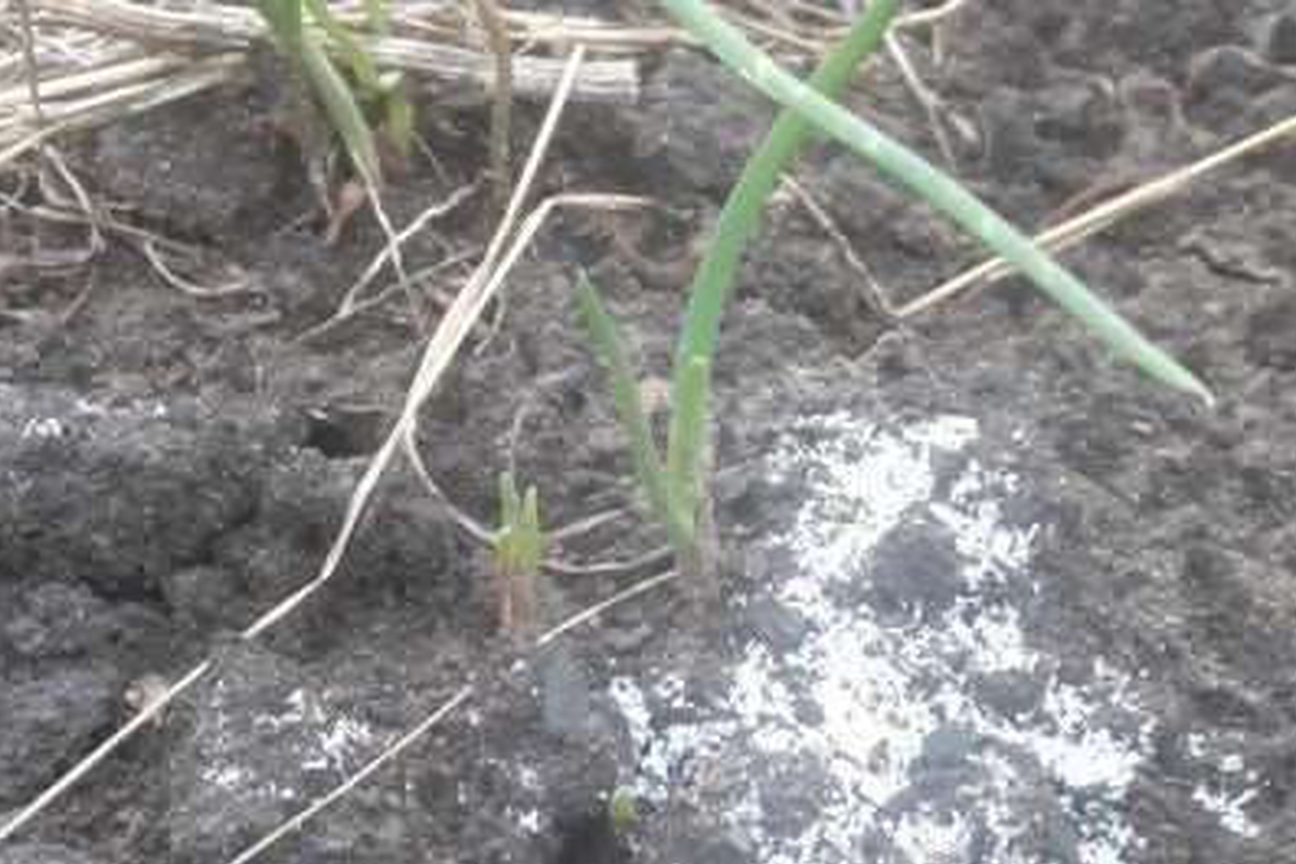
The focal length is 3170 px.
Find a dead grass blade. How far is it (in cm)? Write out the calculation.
Pixel: (387, 450)
Endpoints: (8, 836), (577, 50)
Size in the image = sqrt((577 - 8)^2 + (836 - 50)^2) = 970 px
Actual size ≈ 18.5 cm
Distance from the camera = focal length * actual size / size in the image = 3170 * 18.5 / 970 = 60.5 cm
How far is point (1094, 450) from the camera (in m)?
0.61
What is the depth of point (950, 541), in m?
0.58
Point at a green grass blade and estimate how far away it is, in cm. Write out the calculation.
Pixel: (633, 414)
Endpoints: (580, 273), (682, 551)
Size in the image = sqrt((682 - 580)^2 + (551 - 273)^2) = 296 px
Actual size ≈ 5.0 cm
Distance from the camera = focal length * actual size / size in the image = 3170 * 5.0 / 296 = 53.5 cm
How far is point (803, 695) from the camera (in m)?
0.56
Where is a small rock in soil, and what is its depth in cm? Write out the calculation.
Pixel: (564, 695)
Endpoints: (561, 646), (567, 734)
Size in the image = sqrt((567 - 561)^2 + (734 - 646)^2) = 88 px
Actual size ≈ 1.5 cm
Distance from the camera = focal length * actual size / size in the image = 3170 * 1.5 / 88 = 54.0 cm
